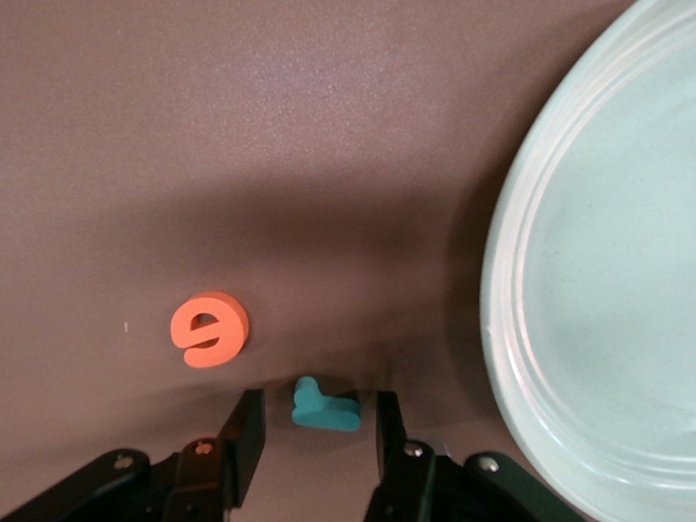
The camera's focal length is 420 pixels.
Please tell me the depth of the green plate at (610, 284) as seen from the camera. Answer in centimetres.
14.8 cm.

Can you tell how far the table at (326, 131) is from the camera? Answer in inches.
5.4 in.

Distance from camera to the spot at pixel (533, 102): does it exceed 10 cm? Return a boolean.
True

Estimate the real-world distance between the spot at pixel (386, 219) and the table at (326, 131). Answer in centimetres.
3.5 cm.

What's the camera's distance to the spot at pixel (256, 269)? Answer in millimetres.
148 mm.

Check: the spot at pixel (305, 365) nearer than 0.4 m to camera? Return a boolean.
True

